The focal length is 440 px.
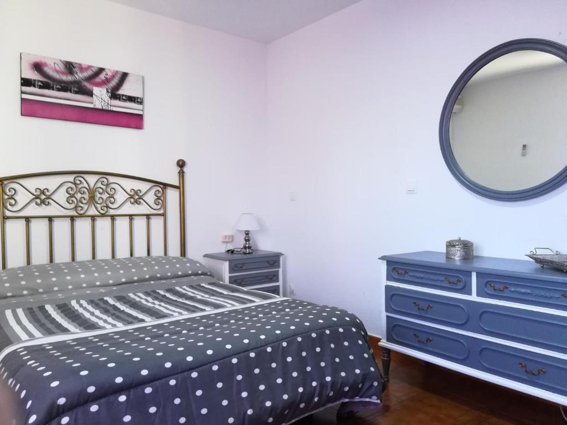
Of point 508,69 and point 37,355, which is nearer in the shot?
point 37,355

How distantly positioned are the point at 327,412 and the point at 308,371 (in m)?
0.57

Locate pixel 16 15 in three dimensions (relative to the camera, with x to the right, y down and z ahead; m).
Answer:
(-1.75, -1.29, 2.89)

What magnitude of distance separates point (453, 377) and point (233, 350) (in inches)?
63.9

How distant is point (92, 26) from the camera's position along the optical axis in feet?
10.4

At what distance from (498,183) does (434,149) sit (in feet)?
1.58

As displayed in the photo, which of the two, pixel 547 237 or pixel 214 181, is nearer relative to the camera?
pixel 547 237

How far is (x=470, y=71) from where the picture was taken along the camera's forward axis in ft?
8.41

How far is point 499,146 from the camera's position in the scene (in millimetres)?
2453

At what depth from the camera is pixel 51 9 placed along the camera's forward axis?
9.89 ft

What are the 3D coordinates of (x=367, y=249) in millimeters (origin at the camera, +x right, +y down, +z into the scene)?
(620, 274, 3232)

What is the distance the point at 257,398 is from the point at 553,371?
1256 mm

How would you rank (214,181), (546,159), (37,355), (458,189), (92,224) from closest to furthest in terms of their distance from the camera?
(37,355) → (546,159) → (458,189) → (92,224) → (214,181)

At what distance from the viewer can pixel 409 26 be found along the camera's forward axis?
2938mm

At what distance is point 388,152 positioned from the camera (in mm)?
3082

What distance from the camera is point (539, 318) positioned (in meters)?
1.89

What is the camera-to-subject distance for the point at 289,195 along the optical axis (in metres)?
3.95

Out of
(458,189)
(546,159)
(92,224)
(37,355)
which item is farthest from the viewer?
(92,224)

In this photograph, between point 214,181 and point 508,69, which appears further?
point 214,181

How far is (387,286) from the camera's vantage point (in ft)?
8.31

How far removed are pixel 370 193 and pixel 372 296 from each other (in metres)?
0.74

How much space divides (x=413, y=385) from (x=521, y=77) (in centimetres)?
179

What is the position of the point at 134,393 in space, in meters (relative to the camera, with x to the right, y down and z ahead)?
(-0.46, 0.56, 1.35)
